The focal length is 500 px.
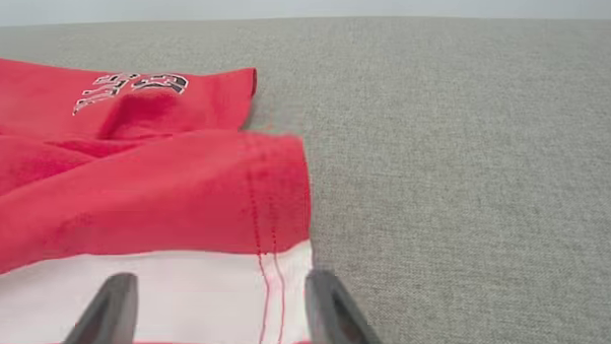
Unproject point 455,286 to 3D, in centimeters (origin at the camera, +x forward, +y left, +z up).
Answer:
(18.0, -5.3, -4.1)

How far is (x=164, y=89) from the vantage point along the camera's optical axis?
257 millimetres

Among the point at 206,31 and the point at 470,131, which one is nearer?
the point at 470,131

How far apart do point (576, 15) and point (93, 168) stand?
1.800 ft

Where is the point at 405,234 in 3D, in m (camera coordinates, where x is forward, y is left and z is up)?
(0.200, -0.039, -0.025)

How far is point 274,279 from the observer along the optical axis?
171 mm

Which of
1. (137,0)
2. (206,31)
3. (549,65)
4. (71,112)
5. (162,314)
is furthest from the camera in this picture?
(137,0)

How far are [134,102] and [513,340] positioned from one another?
18.9 centimetres

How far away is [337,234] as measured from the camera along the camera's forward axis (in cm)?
20.0

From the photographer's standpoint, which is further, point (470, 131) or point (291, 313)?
point (470, 131)

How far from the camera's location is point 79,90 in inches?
11.32

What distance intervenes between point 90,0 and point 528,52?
0.503m

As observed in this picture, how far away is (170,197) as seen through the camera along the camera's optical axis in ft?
0.560

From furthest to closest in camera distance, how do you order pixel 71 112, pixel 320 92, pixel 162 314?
pixel 320 92, pixel 71 112, pixel 162 314

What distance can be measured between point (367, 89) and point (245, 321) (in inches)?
6.95

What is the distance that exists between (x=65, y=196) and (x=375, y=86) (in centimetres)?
18.7

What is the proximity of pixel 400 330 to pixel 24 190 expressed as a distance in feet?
0.474

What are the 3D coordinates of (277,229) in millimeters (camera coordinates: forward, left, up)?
(179, 10, -21)

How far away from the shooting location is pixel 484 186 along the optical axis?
224 millimetres

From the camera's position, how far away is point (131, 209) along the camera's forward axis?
170 millimetres

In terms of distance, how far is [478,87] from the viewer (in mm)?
299

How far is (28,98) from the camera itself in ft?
0.890

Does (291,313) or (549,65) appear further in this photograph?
(549,65)
